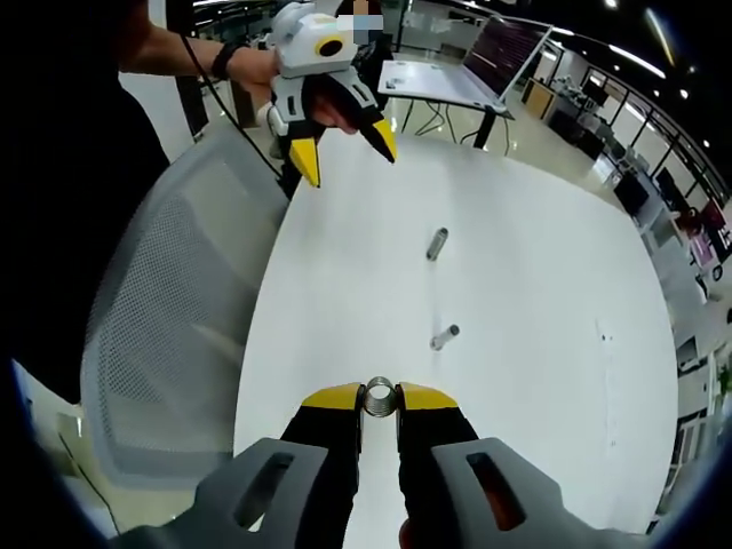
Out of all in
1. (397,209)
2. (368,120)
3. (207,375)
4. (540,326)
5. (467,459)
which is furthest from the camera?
(397,209)

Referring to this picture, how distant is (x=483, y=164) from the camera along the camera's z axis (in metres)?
0.48

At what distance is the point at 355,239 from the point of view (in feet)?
1.12

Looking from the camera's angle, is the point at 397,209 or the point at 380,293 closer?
the point at 380,293

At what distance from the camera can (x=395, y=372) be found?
0.848 feet

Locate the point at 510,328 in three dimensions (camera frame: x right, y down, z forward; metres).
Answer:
(0.187, 0.068, 0.293)

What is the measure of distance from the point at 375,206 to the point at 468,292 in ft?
0.64

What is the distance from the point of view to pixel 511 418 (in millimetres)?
234

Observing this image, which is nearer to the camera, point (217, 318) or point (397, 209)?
point (217, 318)

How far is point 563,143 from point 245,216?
4.91m

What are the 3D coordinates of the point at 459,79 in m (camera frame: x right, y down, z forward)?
(0.214, -0.510, 0.432)

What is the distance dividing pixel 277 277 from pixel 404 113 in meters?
2.70

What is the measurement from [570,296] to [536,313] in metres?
0.10

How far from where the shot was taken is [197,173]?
217 millimetres

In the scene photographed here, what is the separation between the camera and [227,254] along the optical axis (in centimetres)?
28.1

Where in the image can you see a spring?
(380, 395)

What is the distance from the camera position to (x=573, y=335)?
11.54 inches

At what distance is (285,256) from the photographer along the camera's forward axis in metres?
0.32
